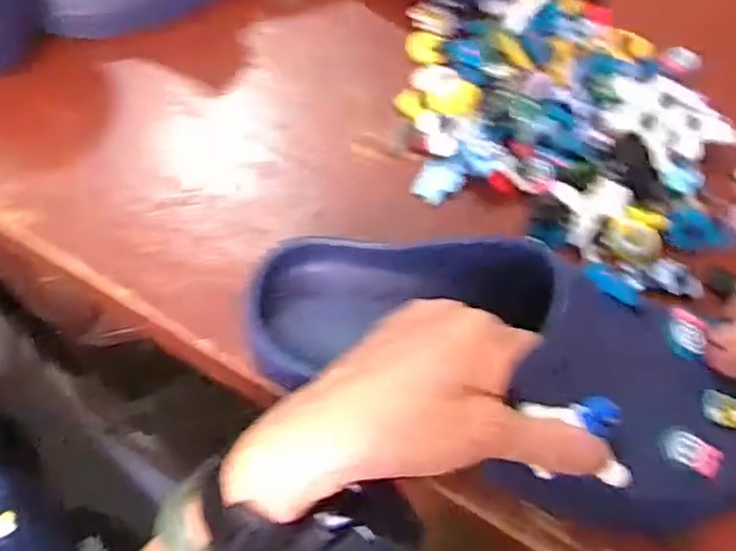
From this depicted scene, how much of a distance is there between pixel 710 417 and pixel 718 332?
0.128ft

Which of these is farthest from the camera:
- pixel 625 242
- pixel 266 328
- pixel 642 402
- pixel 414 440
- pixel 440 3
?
pixel 440 3

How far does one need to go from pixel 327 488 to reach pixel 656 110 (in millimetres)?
321

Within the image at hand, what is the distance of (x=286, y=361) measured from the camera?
347 millimetres

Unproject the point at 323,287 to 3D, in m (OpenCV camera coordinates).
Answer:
(-0.025, 0.006, 0.352)

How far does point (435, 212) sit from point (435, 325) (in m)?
0.144

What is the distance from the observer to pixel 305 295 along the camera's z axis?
0.350m

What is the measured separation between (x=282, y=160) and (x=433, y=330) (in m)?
0.199

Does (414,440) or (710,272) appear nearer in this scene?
(414,440)

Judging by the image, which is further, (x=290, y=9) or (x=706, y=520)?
(x=290, y=9)

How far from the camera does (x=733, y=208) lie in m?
0.417

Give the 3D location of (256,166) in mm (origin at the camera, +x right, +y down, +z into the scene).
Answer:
(-73, -71, 423)

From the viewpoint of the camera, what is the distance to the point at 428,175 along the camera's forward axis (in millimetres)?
406

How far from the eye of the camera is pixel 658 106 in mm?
434

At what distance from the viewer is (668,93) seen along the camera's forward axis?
0.446 metres

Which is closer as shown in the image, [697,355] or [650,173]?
[697,355]

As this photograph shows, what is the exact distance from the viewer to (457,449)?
0.261 meters

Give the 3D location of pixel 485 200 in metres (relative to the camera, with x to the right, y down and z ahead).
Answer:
(0.070, -0.046, 0.403)

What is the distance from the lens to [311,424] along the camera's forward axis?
0.266m

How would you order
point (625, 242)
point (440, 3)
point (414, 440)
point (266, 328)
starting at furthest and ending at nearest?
point (440, 3) → point (625, 242) → point (266, 328) → point (414, 440)

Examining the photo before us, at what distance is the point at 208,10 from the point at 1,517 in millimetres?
423

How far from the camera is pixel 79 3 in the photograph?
43.0cm

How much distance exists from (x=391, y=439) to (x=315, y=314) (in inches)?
4.27
